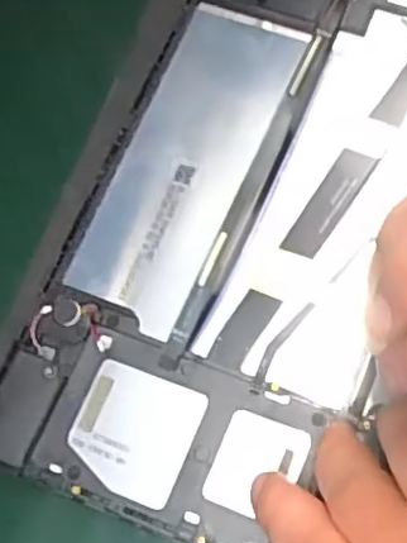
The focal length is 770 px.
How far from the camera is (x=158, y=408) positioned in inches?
10.88

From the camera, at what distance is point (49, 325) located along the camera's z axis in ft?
0.95

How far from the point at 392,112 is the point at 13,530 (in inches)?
8.32

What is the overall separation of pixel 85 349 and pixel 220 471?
0.07 meters

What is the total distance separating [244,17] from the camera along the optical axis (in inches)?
12.57

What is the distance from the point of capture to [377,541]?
0.20m

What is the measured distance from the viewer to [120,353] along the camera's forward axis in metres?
0.28

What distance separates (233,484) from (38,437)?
2.77 inches

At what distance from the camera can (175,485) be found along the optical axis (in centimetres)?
26.6

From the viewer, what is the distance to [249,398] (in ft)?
0.89

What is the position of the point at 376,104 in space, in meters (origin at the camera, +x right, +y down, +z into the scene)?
(0.068, -0.065, 0.296)

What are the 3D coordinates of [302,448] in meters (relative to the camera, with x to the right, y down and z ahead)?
(0.034, 0.061, 0.261)

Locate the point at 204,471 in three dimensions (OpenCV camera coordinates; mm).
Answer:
(1, 69, 266)

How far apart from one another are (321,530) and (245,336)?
83 millimetres

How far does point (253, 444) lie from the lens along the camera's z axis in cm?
26.5

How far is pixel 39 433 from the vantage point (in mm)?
279
